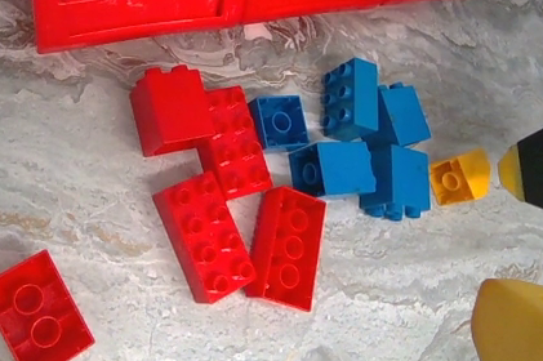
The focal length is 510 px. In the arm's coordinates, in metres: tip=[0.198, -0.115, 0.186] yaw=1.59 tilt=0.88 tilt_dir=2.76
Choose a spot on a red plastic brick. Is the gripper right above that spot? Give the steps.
Red plastic brick: at (30, 303)
Where the gripper would land: (71, 305)
Offset right in the picture: about -0.017 m
Offset up in the picture: about 0.000 m
Picture right, in the arm's axes = (cos(yaw), sin(yaw)) = (cos(1.59), sin(1.59)) = (-0.019, 1.000)
Picture up, in the arm's axes = (-sin(yaw), cos(yaw)) = (-1.000, -0.019)
Move = offset right * picture right + offset up * picture up = -0.017 * (-0.019, 1.000) + 0.000 * (-1.000, -0.019) = (0.000, -0.017) m
Target = tip + move = (0.198, -0.115) + (0.000, -0.017) = (0.198, -0.132) m
Distance to move = sqrt(0.000^2 + (-0.017)^2) = 0.017 m
Lined up (within 0.02 m)? 0.017 < 0.02, so yes
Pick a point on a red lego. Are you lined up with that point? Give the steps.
Red lego: at (285, 249)
Where the gripper would land: (71, 305)
Offset right in the picture: about 0.117 m
Offset up in the picture: about 0.029 m
Picture right, in the arm's axes = (cos(yaw), sin(yaw)) = (cos(1.59), sin(1.59)) = (-0.019, 1.000)
Picture up, in the arm's axes = (-sin(yaw), cos(yaw)) = (-1.000, -0.019)
Move = offset right * picture right + offset up * picture up = 0.117 * (-0.019, 1.000) + 0.029 * (-1.000, -0.019) = (-0.031, 0.116) m
Target = tip + move = (0.198, -0.115) + (-0.031, 0.116) = (0.167, 0.001) m
Distance to move = sqrt((-0.031)^2 + 0.116^2) = 0.120 m
Lined up (within 0.02 m)? 0.120 >= 0.02, so no
